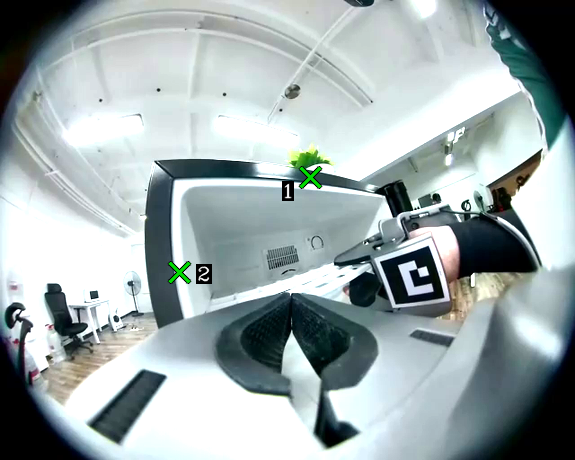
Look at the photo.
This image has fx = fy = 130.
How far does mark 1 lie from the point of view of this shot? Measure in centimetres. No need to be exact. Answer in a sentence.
Measured from the camera, mark 1 is 16 centimeters away.
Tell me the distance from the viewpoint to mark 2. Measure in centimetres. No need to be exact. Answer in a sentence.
In camera coordinates, mark 2 has a depth of 7 centimeters.
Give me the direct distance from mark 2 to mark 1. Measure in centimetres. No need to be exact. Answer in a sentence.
The distance separating mark 2 and mark 1 is roughly 16 centimeters.
